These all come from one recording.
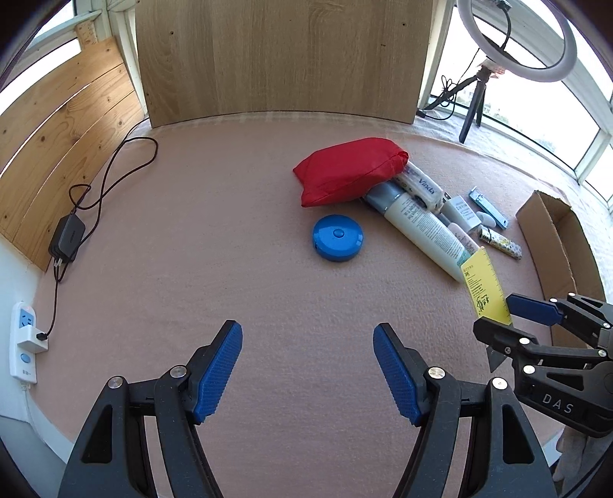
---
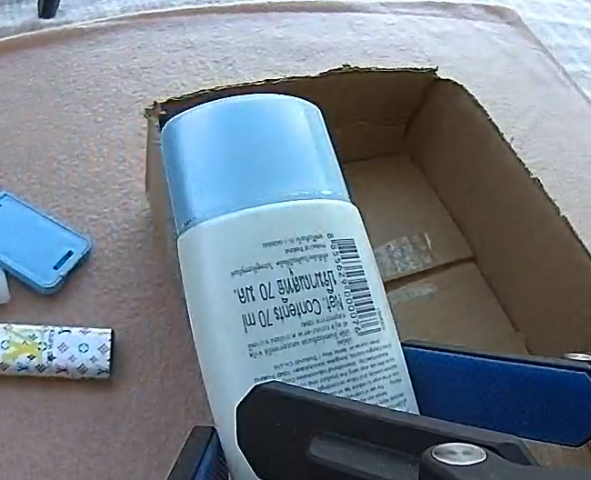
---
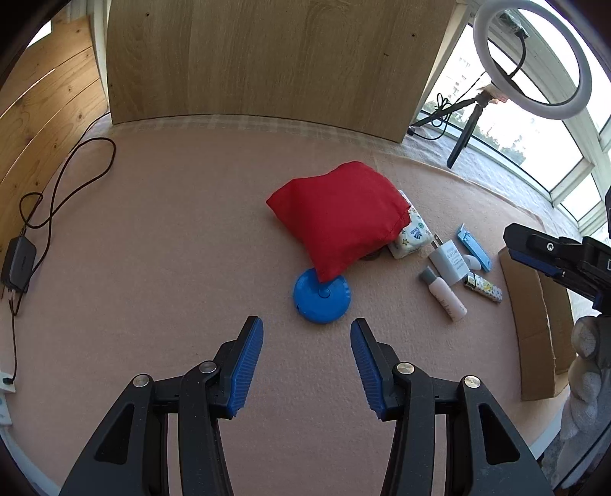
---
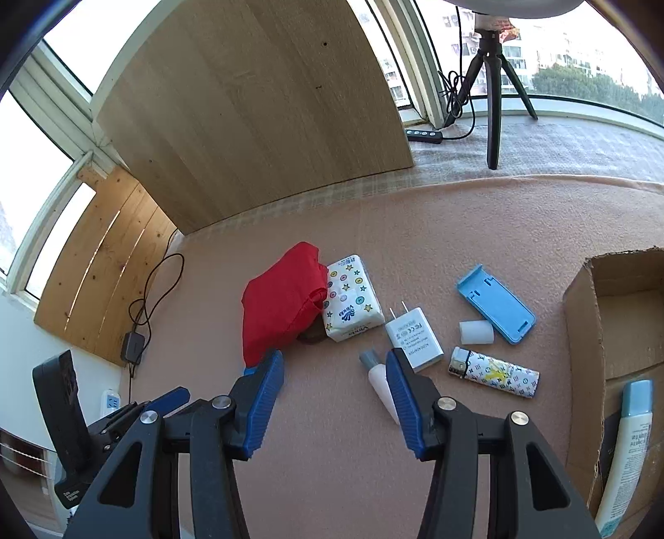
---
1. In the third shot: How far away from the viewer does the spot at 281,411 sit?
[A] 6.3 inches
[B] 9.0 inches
A
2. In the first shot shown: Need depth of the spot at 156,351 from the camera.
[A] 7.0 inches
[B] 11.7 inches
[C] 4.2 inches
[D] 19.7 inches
A
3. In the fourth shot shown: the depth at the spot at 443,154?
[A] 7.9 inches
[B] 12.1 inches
B
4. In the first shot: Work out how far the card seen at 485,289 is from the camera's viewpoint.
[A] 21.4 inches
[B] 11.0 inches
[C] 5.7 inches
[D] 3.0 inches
C
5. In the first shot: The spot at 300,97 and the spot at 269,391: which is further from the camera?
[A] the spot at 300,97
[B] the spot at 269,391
A
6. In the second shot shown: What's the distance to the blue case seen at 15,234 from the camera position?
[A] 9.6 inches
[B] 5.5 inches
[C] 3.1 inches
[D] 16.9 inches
A
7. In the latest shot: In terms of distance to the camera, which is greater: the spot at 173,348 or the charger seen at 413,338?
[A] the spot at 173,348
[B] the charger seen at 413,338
A
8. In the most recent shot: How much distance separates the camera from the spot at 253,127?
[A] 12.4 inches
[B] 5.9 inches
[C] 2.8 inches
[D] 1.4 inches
A
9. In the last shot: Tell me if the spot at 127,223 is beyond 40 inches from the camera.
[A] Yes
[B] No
B
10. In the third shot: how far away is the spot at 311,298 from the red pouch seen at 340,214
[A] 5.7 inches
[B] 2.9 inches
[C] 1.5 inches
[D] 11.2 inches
B
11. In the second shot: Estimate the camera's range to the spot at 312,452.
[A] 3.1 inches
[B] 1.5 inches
A
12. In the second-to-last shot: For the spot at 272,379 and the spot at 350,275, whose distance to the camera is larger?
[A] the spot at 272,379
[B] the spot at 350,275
B
